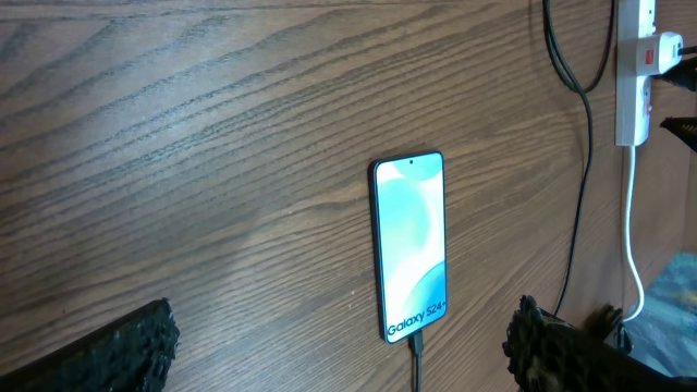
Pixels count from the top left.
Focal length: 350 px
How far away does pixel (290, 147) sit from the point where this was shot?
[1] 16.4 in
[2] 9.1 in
[2] 9.1 in
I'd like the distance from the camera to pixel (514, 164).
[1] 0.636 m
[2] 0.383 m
[2] 0.383 m
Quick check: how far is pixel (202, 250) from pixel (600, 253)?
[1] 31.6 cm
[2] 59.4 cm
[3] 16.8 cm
[2] 59.4 cm
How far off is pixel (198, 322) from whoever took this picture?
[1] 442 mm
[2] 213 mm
[2] 213 mm
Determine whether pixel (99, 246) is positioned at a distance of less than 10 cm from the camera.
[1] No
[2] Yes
[1] No
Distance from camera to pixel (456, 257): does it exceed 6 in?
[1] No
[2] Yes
[2] Yes
